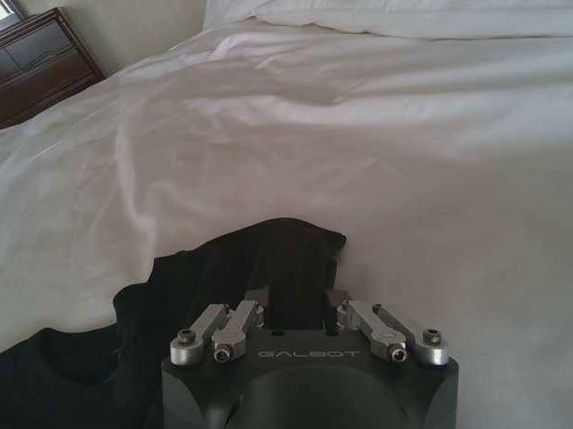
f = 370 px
Input: Say which is nearer to the lens: the bunched black sleeve near 282,244 or the spot at 294,29.
Output: I'd say the bunched black sleeve near 282,244.
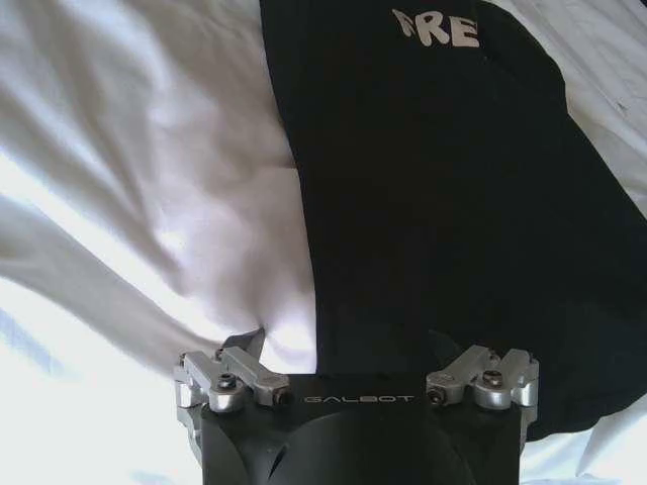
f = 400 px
Input: Say which is nearer to the lens: the spot at 196,57 or the spot at 45,63.
Output: I'd say the spot at 45,63.
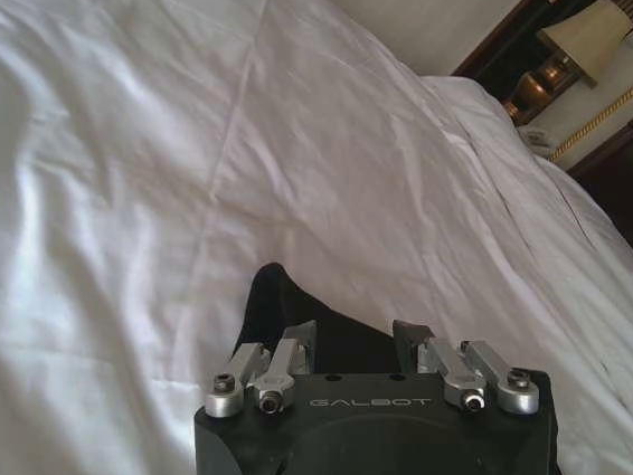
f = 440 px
Input: Say which is nearer to the lens: the spot at 298,229 or the spot at 91,250.
Output: I'd say the spot at 91,250.
